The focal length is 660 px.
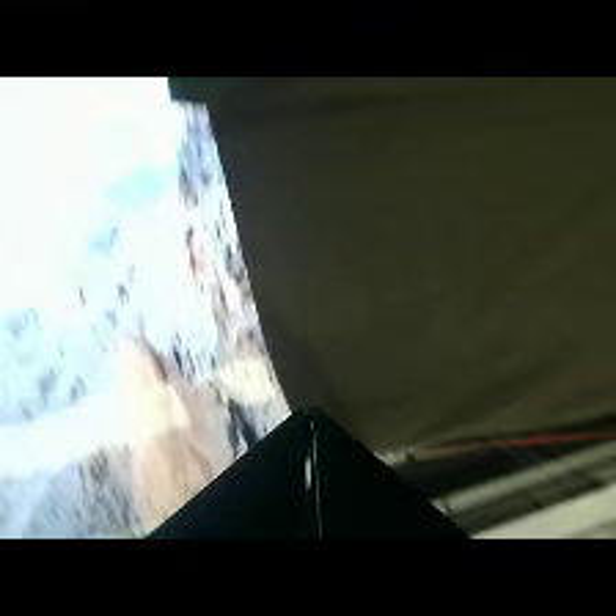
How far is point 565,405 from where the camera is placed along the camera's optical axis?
1.206 feet

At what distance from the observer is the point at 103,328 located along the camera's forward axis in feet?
0.978

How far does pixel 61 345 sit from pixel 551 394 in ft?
0.844

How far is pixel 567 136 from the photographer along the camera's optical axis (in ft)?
1.076

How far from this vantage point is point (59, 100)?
10.60 inches

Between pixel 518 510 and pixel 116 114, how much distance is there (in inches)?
11.71

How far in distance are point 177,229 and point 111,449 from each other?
0.359 feet

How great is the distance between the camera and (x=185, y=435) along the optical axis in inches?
12.62

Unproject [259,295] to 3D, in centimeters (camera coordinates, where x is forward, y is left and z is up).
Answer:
(31.1, 1.3, 1.1)

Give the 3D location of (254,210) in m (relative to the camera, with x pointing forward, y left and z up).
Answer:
(0.300, 0.015, 0.049)

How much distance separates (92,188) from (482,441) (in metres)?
0.239

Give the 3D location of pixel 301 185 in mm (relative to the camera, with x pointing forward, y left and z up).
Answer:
(302, -6, 61)

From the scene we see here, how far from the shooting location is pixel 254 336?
0.316 metres

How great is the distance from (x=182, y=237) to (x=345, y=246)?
77 mm

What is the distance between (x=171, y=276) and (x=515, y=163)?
0.176 metres

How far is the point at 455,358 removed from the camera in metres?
0.344

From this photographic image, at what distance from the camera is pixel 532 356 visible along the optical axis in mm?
355

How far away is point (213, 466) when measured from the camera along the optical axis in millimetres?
328
